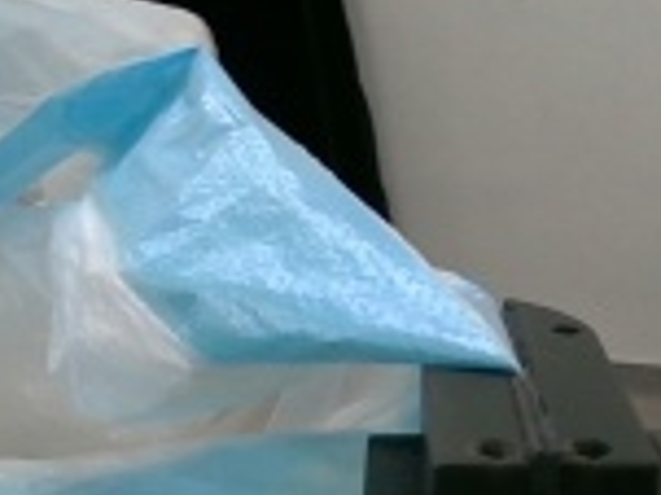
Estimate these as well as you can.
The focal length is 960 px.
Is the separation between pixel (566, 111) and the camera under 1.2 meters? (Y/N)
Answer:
N
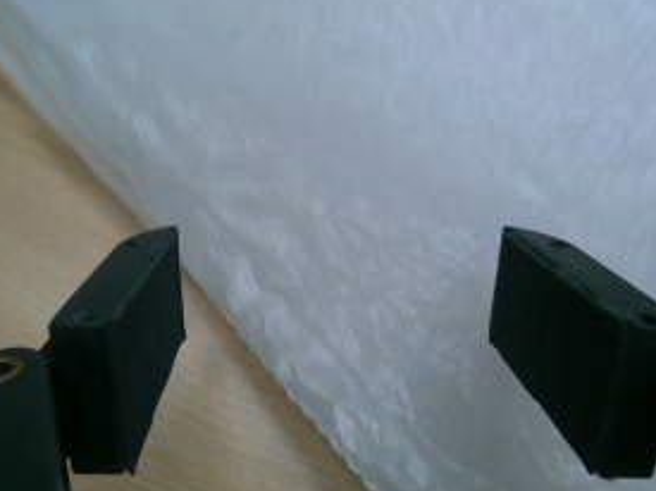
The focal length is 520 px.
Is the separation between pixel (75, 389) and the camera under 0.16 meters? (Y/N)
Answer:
Y
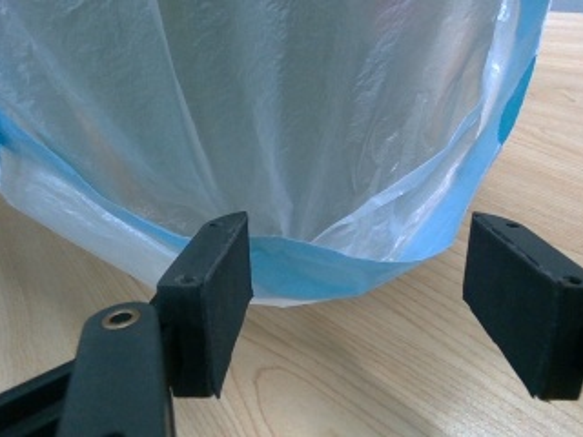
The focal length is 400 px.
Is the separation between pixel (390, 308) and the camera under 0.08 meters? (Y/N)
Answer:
N
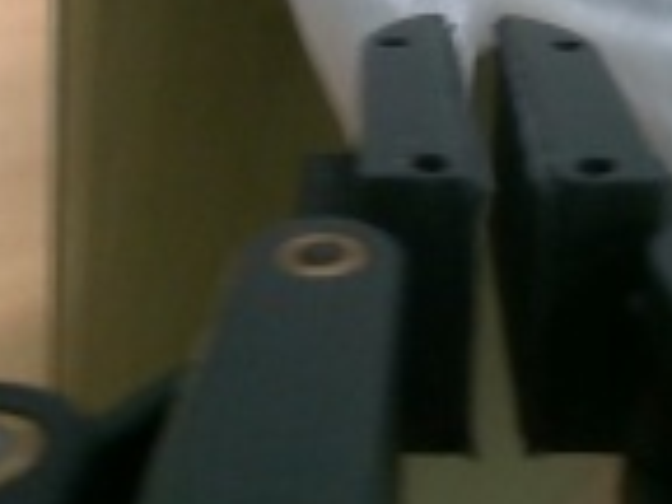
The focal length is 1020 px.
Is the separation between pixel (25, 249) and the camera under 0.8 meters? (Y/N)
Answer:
Y
